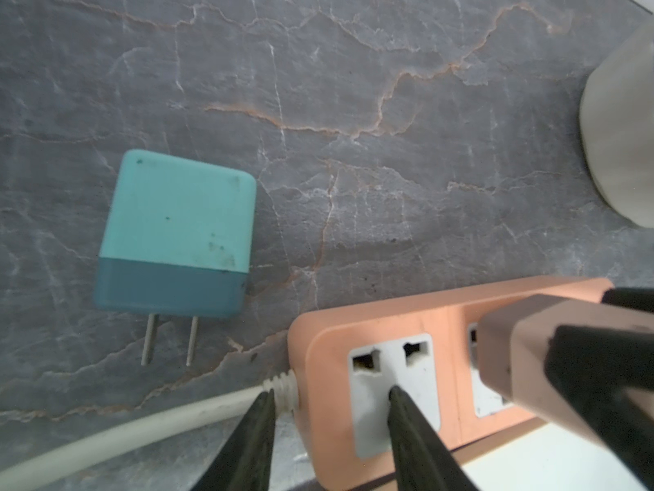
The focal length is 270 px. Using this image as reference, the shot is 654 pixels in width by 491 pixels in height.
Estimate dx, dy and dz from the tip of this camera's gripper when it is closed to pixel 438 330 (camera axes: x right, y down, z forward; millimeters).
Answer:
(40, -22, 5)

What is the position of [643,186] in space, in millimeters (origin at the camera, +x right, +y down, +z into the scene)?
(187, -33, 159)

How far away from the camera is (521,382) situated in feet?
0.28

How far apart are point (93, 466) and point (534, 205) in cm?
23.8

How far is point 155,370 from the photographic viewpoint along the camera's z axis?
10.0cm

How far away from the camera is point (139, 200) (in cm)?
8.2

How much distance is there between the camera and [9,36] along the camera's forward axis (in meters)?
0.10

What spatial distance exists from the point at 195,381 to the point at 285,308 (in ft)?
0.14

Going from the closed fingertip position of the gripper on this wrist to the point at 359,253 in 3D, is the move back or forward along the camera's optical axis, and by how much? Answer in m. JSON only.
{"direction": "forward", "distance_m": 0.034}

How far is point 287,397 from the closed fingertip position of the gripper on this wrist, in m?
0.02

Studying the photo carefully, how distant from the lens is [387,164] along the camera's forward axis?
0.455 ft

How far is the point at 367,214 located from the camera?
0.434 feet

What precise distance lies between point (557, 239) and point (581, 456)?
4.39 inches

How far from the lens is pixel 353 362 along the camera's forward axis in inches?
3.69

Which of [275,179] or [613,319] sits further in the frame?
[275,179]

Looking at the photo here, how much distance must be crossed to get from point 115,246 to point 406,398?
0.10 metres

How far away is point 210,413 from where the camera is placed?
0.10 meters

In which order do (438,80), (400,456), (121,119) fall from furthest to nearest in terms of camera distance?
(438,80)
(121,119)
(400,456)

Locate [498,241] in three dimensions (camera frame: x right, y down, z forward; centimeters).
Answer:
(9.8, -0.2, 15.5)

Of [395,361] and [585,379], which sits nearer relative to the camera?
[585,379]

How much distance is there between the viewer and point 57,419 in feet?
0.30

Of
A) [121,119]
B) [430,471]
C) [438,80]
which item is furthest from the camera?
[438,80]

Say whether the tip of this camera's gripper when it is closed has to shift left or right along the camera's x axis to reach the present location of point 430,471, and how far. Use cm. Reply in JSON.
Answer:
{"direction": "right", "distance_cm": 2.1}

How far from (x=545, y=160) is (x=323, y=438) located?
19.9 cm

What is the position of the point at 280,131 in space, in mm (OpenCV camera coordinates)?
(-21, -48, 124)

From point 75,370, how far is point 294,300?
7.8 cm
